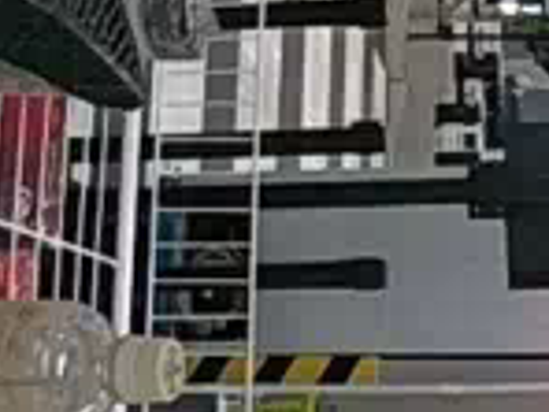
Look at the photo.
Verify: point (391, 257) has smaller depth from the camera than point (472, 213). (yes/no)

no

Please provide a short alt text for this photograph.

A clear bottle with a cream cap lies beside white wire bars, with grey, black and striped surfaces beyond.

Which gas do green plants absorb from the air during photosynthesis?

Carbon dioxide

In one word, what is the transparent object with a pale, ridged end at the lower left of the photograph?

Bottle

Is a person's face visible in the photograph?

No, it is not.

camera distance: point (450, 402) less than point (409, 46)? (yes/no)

yes

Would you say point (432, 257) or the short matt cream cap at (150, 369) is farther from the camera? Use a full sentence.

When point (432, 257) and the short matt cream cap at (150, 369) are compared by camera distance, the farther is point (432, 257).

